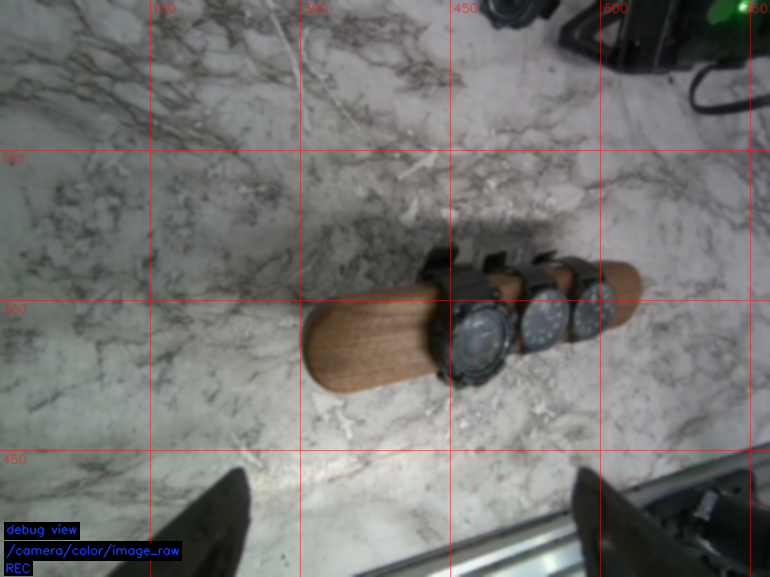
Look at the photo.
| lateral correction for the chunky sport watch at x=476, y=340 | right |
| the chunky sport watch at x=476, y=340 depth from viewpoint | 18 cm |
